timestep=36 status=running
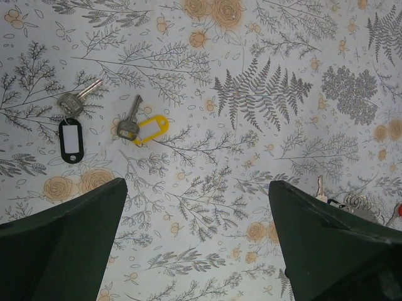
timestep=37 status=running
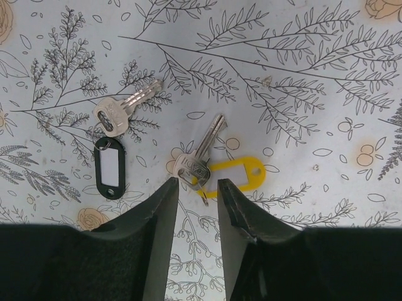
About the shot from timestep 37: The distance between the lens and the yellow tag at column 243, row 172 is 15.8 cm.
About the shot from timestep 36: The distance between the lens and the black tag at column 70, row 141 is 25.8 cm.
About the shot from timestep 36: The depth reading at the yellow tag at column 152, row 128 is 28.7 cm.
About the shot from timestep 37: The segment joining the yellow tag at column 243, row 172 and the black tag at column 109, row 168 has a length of 9.4 cm.
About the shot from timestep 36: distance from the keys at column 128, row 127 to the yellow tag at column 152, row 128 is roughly 2.7 cm
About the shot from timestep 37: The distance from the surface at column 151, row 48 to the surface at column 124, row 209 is 11.6 cm.
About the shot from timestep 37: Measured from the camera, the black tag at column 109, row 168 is 17.2 cm away.
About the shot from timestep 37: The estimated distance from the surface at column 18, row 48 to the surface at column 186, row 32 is 11.2 cm.
